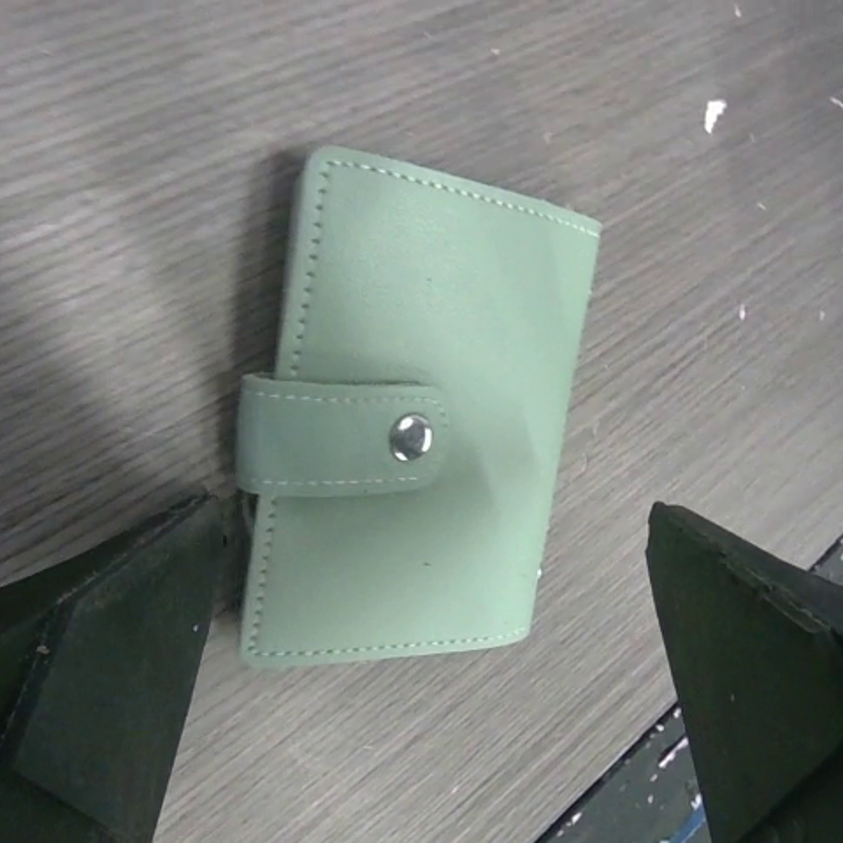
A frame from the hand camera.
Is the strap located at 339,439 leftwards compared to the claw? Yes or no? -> Yes.
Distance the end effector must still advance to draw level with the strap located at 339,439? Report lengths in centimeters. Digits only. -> 0.9
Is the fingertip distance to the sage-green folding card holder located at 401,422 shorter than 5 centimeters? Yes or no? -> Yes.
